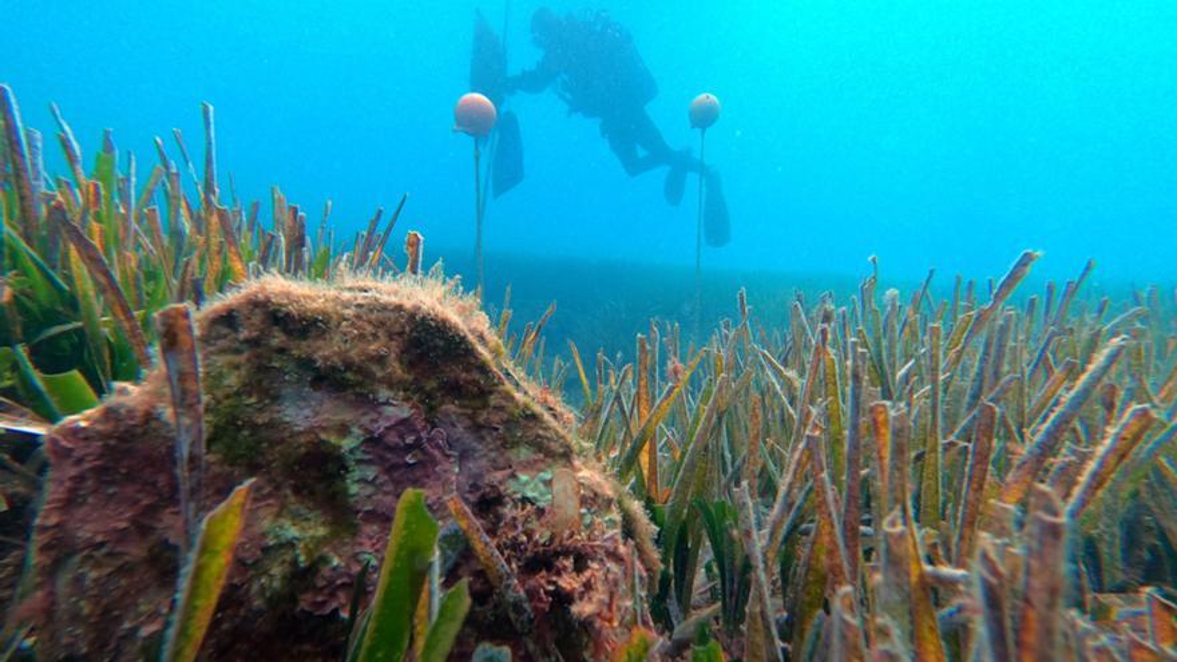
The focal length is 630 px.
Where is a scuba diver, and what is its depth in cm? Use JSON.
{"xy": [603, 96], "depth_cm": 369.7}
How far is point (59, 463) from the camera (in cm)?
63.5
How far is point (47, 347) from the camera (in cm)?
74.7
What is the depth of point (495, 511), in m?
0.661
